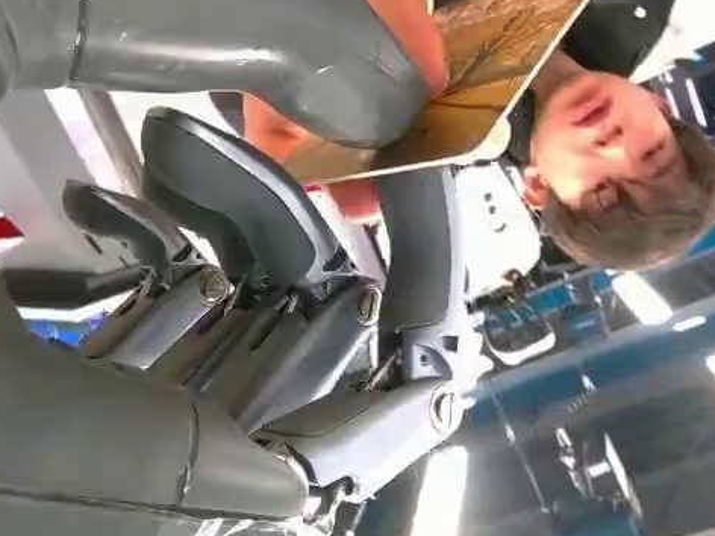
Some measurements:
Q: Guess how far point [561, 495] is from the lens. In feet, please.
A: 7.0
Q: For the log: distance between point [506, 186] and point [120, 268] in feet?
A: 3.8
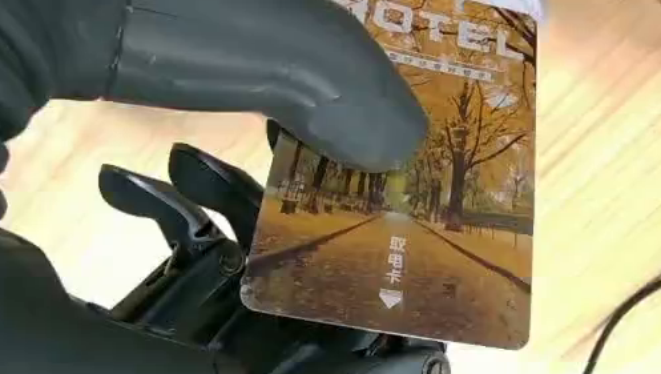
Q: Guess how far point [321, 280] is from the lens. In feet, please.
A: 0.4
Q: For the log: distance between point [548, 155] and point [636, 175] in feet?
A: 0.2
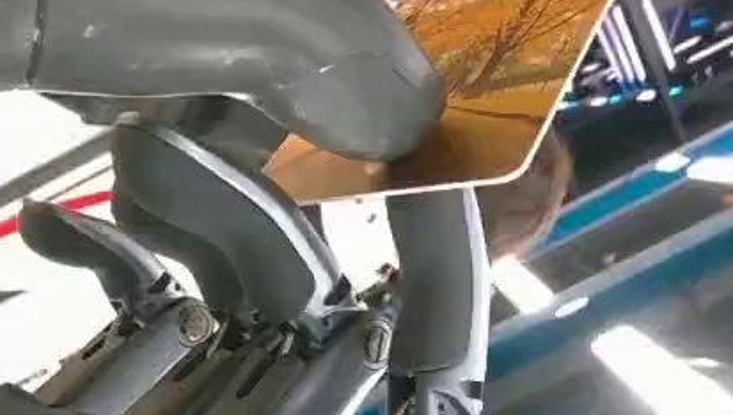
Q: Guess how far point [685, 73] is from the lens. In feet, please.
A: 18.0
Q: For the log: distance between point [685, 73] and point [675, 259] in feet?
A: 7.7
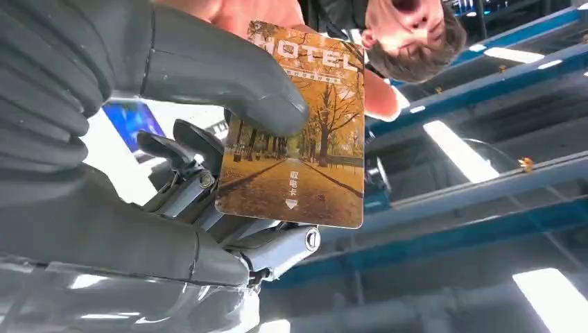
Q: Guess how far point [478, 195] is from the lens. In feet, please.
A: 7.4
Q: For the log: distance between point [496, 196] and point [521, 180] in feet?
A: 0.7
